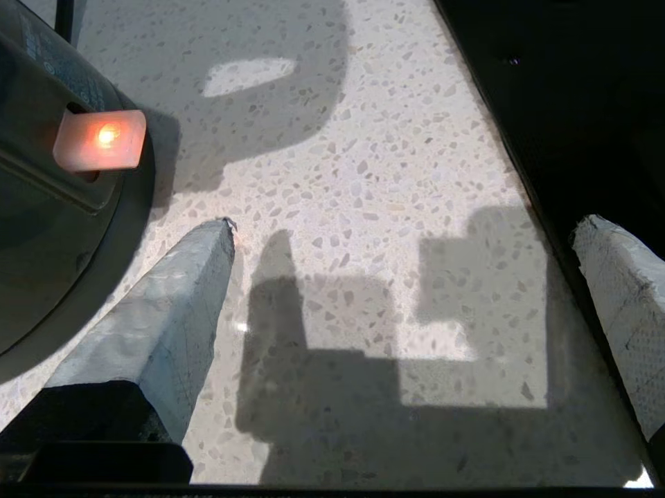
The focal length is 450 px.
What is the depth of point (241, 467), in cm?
13.1
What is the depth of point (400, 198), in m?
0.152
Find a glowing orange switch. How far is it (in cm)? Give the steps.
Pixel: (98, 144)
Edge pixels: (98, 113), (100, 170)
Apparent size = sqrt((100 - 98)^2 + (170 - 113)^2) = 57 px
Actual size ≈ 1.7 cm
Depth = focal length * actual size / apparent size = 450 * 1.7 / 57 = 13.4 cm
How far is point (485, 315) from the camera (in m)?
0.134
